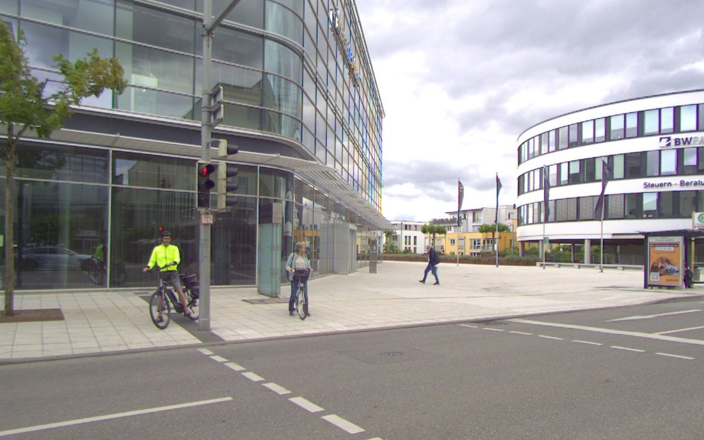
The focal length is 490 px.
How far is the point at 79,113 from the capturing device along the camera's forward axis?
13.8 meters

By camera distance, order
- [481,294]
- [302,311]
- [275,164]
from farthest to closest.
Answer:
[275,164]
[481,294]
[302,311]

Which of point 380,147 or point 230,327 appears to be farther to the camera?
point 380,147

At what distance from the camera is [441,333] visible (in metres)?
9.18

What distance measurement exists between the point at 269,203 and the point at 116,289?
5.18 metres

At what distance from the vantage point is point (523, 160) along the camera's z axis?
58.8 m

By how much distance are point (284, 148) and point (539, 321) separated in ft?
35.5

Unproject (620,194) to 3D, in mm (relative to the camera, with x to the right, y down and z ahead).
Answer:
(25524, -2296, 47891)

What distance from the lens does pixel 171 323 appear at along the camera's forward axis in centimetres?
941

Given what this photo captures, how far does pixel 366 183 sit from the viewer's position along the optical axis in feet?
140

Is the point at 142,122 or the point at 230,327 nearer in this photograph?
the point at 230,327

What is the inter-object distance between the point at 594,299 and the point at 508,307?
416cm

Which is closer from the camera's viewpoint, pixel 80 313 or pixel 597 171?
pixel 80 313

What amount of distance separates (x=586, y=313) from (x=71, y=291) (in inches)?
547

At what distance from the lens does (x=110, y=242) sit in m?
14.3

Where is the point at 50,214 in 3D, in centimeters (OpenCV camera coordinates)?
(-860, -17, 1336)

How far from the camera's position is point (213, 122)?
9.38 metres

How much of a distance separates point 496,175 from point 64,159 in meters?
41.4

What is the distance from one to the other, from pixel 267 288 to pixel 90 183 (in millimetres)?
6099

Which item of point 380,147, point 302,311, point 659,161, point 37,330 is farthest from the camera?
point 380,147

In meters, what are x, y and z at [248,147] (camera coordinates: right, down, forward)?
(-3.63, -2.42, 16.76)

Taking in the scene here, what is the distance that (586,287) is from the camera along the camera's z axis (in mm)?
21036

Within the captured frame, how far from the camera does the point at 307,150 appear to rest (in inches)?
792
